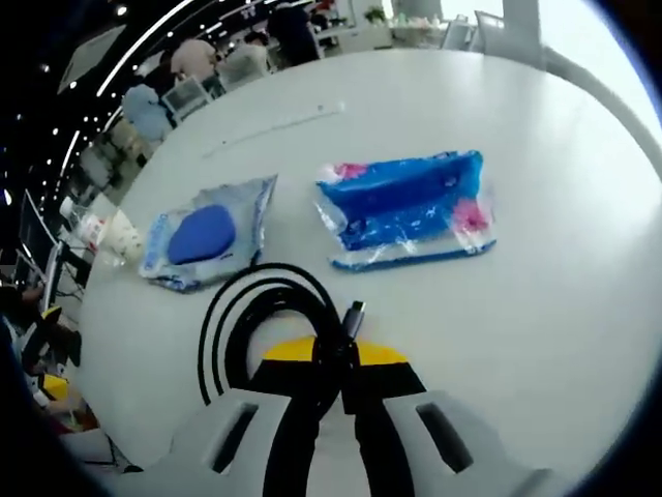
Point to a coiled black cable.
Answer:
[259,320]

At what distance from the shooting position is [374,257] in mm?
158

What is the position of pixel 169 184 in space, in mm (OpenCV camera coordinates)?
(-341, -122, 342)

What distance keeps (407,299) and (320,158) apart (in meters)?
0.182

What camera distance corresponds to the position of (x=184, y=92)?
1.504m

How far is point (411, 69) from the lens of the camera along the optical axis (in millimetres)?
381

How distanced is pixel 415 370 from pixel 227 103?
33.91 inches

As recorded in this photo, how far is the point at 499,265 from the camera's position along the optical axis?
0.428ft

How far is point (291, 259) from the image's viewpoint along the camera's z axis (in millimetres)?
177

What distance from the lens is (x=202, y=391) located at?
125 mm

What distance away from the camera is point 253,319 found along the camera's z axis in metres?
0.151

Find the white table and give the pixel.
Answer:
(538,312)

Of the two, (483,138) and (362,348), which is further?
(483,138)

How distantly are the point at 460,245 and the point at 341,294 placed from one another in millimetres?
96

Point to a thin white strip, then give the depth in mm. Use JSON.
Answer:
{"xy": [273, 124], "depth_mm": 331}

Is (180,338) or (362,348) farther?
(180,338)

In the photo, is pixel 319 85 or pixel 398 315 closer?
pixel 398 315

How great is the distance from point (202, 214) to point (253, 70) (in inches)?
88.19

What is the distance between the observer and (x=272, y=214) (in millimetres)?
209

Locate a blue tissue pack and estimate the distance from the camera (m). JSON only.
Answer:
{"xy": [409, 202], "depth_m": 0.159}

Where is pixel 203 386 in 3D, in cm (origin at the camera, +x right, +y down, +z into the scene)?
(-11.0, 11.8, 12.9)
